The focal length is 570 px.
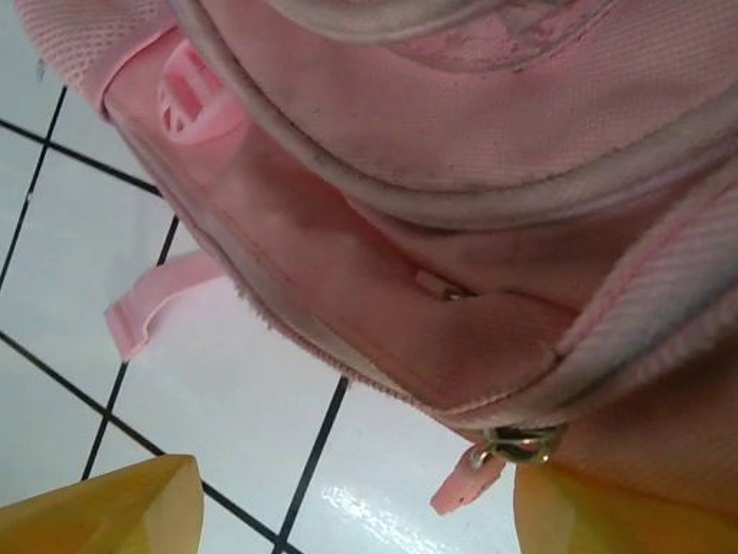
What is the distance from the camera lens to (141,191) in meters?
0.249

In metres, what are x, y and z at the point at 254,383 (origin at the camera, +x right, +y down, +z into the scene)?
(-0.044, 0.040, 0.216)

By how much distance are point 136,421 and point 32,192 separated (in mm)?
134

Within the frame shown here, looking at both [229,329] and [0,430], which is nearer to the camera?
[229,329]

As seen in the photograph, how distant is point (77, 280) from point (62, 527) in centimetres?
21.8

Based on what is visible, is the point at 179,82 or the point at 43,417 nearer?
the point at 179,82

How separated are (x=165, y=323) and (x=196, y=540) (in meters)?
0.160

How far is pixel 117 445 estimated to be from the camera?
0.242 m

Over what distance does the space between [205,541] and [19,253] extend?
0.570 feet

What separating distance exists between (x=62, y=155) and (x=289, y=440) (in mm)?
184

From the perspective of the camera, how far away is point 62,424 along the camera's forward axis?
0.845ft

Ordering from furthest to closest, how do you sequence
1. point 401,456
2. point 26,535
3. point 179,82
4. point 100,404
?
point 100,404 → point 401,456 → point 179,82 → point 26,535

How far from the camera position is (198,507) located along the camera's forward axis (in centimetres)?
9.1

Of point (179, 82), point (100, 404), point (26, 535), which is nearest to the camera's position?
point (26, 535)

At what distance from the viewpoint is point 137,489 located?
0.251 ft

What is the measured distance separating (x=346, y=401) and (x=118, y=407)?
0.111 metres

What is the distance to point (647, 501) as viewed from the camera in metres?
0.074

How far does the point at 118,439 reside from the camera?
242mm

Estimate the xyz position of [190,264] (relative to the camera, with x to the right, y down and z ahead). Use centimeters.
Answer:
(-7.4, -0.5, 23.3)

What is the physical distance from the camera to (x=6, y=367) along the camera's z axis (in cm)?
27.8

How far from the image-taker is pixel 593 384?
2.97 inches

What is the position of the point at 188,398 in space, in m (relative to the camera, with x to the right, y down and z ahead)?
(-0.074, 0.050, 0.229)

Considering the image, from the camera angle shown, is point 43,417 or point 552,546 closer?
point 552,546
